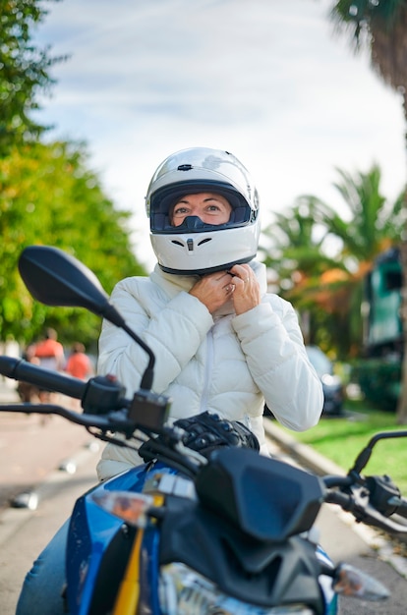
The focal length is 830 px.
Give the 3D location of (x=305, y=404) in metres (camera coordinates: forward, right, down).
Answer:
(2.58, 0.32, 0.30)

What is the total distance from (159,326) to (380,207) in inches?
1210

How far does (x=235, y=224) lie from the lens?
2852 mm

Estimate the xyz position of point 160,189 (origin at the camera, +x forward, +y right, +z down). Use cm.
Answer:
(292, -15, -42)

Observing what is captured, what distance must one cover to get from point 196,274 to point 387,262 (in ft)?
69.7

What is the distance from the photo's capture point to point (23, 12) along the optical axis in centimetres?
793

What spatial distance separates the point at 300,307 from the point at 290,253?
365 cm

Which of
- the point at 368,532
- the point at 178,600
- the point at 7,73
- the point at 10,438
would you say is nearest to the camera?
the point at 178,600

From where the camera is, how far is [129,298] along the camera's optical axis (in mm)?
2900

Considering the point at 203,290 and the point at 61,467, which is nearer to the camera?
the point at 203,290

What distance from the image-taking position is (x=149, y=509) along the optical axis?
65.7 inches

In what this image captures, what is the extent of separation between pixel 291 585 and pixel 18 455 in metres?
10.4

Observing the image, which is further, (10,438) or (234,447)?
(10,438)

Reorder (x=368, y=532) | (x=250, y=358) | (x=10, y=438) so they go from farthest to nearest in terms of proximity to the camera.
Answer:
1. (x=10, y=438)
2. (x=368, y=532)
3. (x=250, y=358)

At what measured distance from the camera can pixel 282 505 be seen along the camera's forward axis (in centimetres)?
163

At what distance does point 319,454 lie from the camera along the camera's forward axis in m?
11.2

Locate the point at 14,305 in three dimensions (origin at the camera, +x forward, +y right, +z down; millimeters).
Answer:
(21156, -4849, -63)

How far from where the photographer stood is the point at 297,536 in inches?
66.9

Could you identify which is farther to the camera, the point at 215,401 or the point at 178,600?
the point at 215,401

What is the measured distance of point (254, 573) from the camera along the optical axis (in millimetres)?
1556

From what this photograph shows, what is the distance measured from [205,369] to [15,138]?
752 cm

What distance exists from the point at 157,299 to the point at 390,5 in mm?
13822

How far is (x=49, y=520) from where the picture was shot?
6.91 metres
